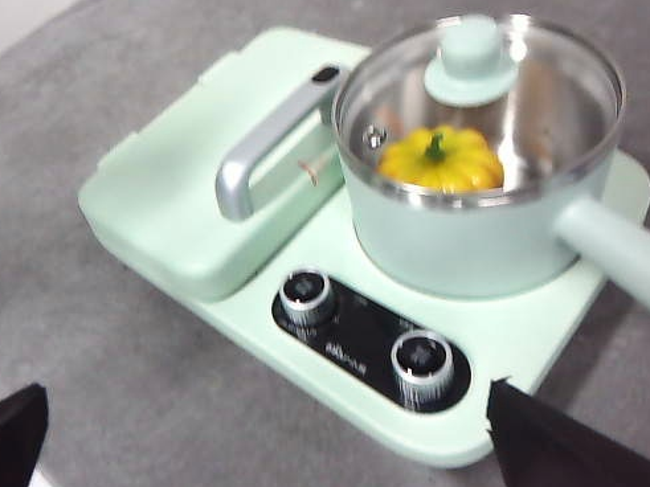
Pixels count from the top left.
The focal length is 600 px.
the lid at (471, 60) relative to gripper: right: 10.6 cm / up: 5.6 cm / forward: 22.3 cm
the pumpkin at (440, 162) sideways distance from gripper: right: 10.7 cm
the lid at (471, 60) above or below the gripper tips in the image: above
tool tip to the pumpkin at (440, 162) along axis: 26.2 cm
